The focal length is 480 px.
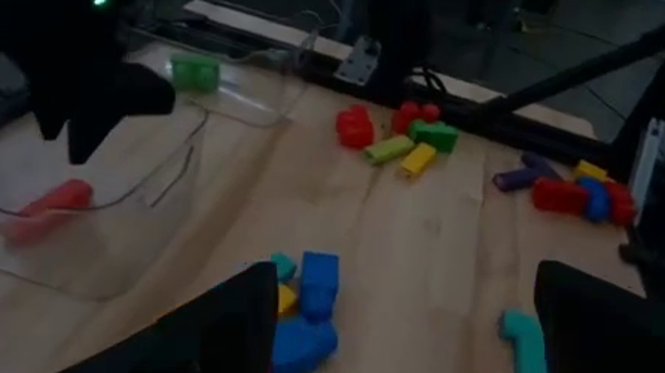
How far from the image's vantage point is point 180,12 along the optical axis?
0.817 meters

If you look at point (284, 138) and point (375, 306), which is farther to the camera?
point (284, 138)

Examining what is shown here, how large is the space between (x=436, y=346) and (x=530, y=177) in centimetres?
32.1

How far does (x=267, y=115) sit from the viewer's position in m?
0.659

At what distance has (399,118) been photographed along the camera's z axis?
2.220 feet

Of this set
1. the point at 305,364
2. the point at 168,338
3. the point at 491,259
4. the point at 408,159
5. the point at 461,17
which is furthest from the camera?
the point at 461,17

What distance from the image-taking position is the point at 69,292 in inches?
15.53

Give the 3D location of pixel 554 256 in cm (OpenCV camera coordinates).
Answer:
(25.6, 8.1, 53.5)

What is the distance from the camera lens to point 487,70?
3037mm

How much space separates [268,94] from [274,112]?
0.045 metres

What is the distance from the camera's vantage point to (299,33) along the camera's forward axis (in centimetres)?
87.0

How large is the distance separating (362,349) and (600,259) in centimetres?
33.1

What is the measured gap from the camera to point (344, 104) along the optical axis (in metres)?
0.723

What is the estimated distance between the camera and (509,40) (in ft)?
11.635

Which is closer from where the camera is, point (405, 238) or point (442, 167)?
point (405, 238)

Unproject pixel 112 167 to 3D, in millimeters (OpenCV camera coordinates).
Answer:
(-229, -20, 521)

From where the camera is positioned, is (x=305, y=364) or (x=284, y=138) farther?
(x=284, y=138)

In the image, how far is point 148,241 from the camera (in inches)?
16.62

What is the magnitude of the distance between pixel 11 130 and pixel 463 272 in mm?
502

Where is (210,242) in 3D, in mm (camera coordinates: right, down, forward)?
(-114, 54, 462)

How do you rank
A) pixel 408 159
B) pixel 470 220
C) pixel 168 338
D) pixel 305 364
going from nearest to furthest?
1. pixel 168 338
2. pixel 305 364
3. pixel 470 220
4. pixel 408 159

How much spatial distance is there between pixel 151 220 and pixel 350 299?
18.5 cm

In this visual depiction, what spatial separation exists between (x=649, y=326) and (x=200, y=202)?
0.471m
